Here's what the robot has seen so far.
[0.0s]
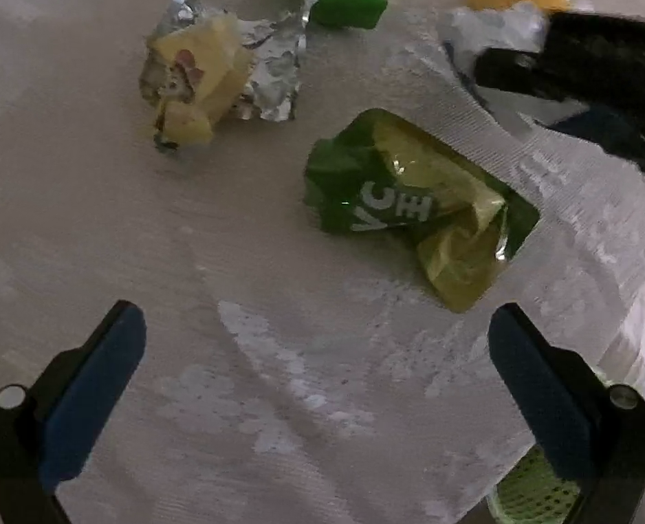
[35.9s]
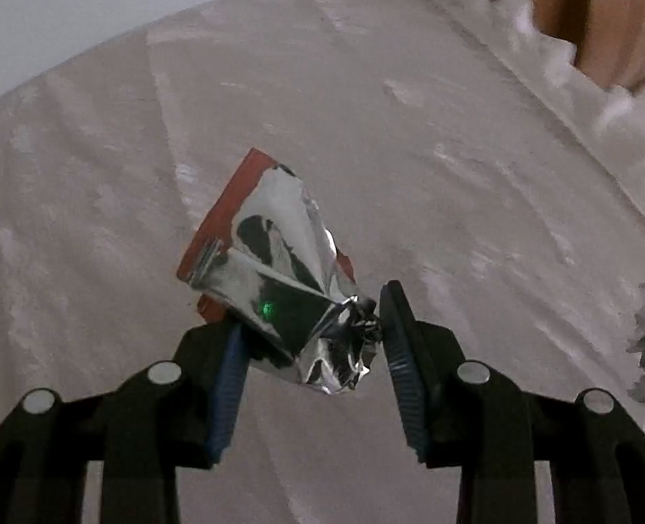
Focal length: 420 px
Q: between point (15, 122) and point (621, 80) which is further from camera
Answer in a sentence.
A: Of point (15, 122) and point (621, 80), the one farther from the camera is point (621, 80).
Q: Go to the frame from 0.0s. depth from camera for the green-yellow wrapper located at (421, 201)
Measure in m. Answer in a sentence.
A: Along the camera's viewing axis, the green-yellow wrapper located at (421, 201) is 0.176 metres out.
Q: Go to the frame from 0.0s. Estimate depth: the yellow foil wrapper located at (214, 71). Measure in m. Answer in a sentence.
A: The yellow foil wrapper located at (214, 71) sits 0.166 metres from the camera.
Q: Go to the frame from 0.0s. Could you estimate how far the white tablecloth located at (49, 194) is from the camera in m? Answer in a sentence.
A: The white tablecloth located at (49, 194) appears at a camera distance of 0.175 metres.
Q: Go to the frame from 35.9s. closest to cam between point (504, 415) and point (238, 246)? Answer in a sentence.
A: Out of point (504, 415) and point (238, 246), closest to the camera is point (504, 415).
